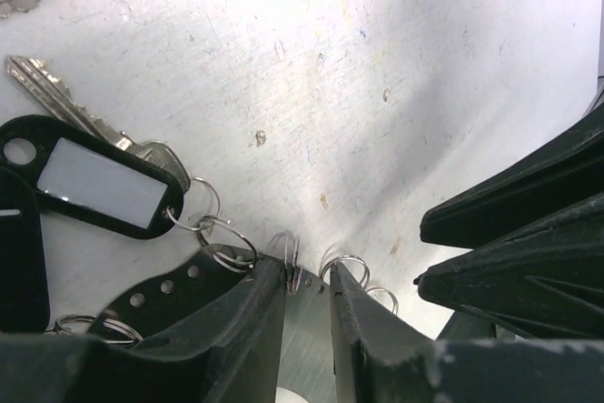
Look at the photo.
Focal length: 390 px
Q1. How far do I need to slide sideways to line up with the green-tagged silver key at pixel column 44, row 86?
A1. left 6.1 centimeters

